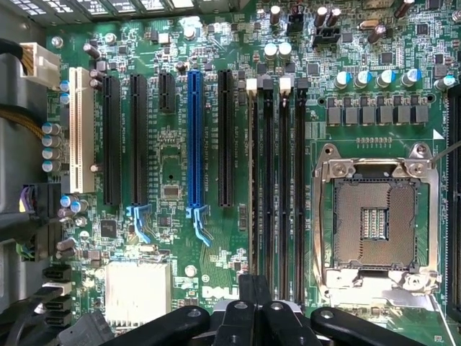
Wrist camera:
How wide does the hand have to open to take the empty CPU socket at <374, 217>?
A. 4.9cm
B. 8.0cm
A

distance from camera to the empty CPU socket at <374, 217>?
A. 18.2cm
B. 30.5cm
A

